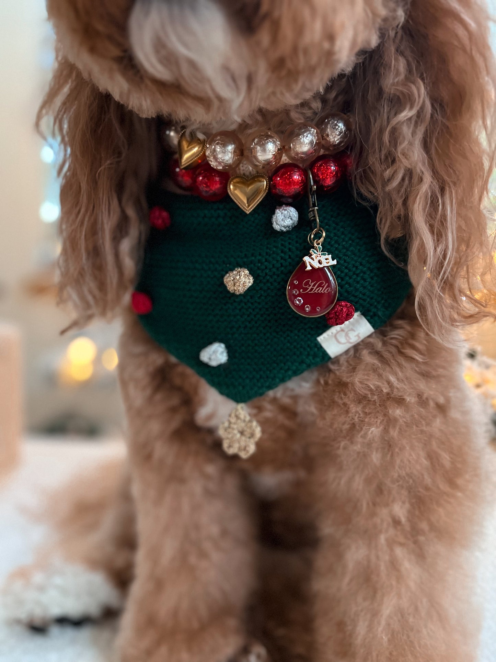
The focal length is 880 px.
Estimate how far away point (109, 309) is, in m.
0.501
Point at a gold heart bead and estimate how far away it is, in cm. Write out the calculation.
Location: (248, 190)
Edge pixels: (229, 194), (268, 187)
Size in the image = √((268 - 229)² + (194 - 187)²) = 40 px
Actual size ≈ 2.0 cm
Distance from the camera = focal length × actual size / size in the image = 880 × 2.0 / 40 = 44.0 cm
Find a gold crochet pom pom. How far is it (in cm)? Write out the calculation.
Location: (240, 433)
Edge pixels: (239, 404), (241, 457)
Size in the image = √((241 - 239)² + (457 - 404)²) = 53 px
Actual size ≈ 2.8 cm
Distance from the camera = focal length × actual size / size in the image = 880 × 2.8 / 53 = 46.5 cm
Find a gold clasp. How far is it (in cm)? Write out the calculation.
Location: (313, 213)
Edge pixels: (309, 168), (316, 247)
Size in the image = √((316 - 309)² + (247 - 168)²) = 79 px
Actual size ≈ 3.9 cm
Distance from the camera = focal length × actual size / size in the image = 880 × 3.9 / 79 = 43.4 cm
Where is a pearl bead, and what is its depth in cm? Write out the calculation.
Location: (302, 143)
Edge pixels: (299, 165), (305, 122)
Size in the image = √((305 - 299)² + (165 - 122)²) = 43 px
Actual size ≈ 2.1 cm
Distance from the camera = focal length × actual size / size in the image = 880 × 2.1 / 43 = 43.0 cm
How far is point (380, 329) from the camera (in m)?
0.447
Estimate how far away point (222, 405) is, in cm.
47.7
